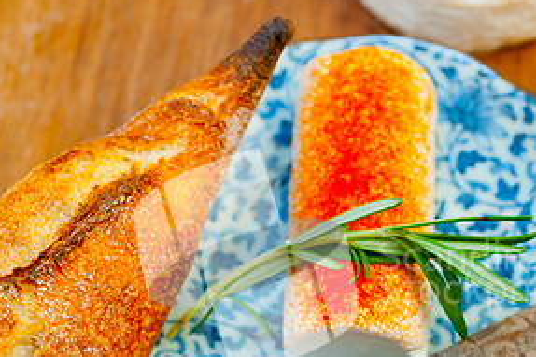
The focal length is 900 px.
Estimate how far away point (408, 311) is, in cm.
25.4
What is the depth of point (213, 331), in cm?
27.5
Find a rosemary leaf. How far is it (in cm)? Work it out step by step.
Pixel: (458, 221)
Opposite edges: (387, 228), (529, 217)
Size in the image = √((529 − 387)² + (228 − 217)²) = 142 px
Physical size ≈ 4.0 cm
Distance = focal length × physical size / size in the image = 900 × 4.0 / 142 = 25.4 cm
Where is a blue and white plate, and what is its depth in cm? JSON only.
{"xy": [469, 182], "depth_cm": 29.8}
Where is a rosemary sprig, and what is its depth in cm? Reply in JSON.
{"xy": [378, 251], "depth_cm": 25.2}
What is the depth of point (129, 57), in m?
0.317
